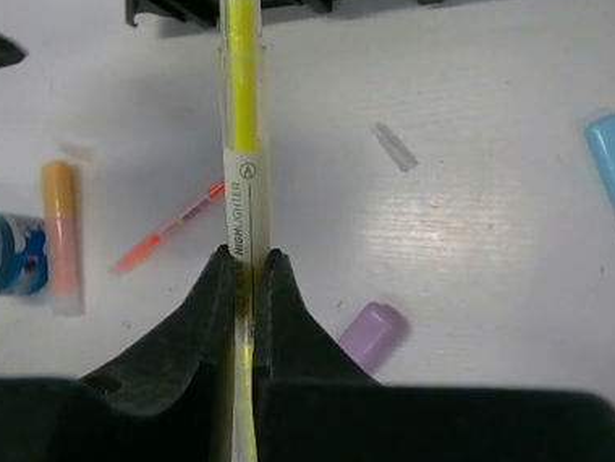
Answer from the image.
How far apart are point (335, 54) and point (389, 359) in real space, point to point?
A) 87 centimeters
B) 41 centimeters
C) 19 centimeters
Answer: C)
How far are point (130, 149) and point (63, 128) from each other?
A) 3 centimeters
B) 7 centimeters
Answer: B)
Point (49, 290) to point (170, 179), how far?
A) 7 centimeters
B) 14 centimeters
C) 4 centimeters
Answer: B)
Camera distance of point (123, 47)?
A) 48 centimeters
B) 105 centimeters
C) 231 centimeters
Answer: A)
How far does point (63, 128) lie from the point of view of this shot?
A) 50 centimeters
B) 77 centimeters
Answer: A)
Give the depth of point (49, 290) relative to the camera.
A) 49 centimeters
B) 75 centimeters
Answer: A)
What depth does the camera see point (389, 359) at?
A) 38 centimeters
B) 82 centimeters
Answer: A)
